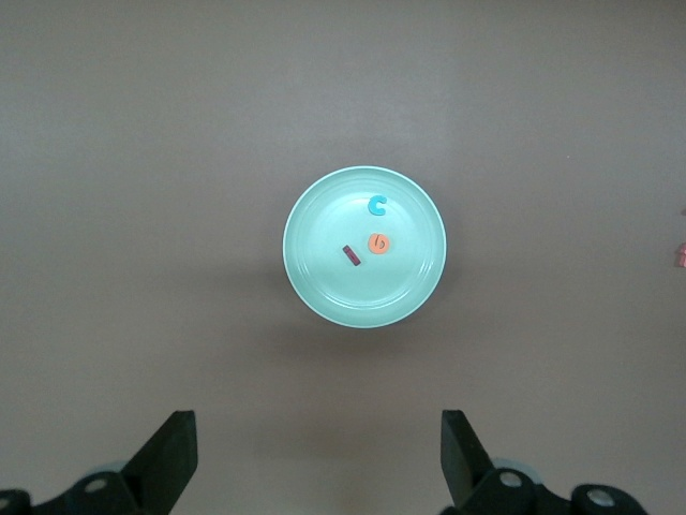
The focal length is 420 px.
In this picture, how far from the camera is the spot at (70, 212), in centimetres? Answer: 52.1
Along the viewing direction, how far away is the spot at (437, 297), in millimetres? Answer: 537
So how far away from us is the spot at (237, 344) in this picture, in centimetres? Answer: 54.7
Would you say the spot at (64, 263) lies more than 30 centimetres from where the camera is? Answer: Yes
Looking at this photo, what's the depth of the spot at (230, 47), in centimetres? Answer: 48.9
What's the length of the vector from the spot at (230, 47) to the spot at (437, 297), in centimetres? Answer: 39.6
